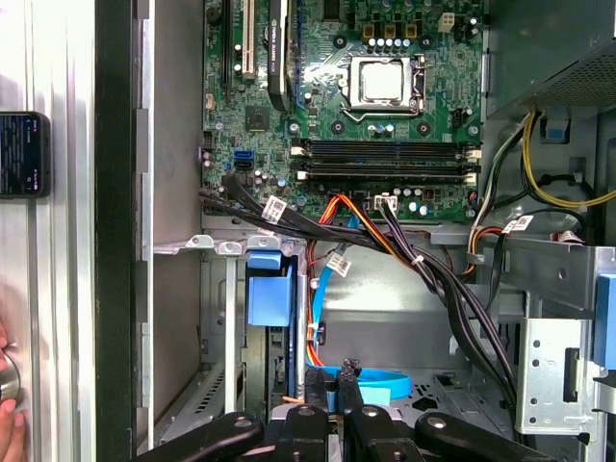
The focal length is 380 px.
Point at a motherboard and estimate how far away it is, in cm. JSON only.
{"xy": [349, 96], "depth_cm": 33.2}
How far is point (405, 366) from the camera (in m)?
0.361
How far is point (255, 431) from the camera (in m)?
0.102
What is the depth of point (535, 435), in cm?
21.8
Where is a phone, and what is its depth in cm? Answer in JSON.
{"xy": [24, 130], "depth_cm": 34.9}
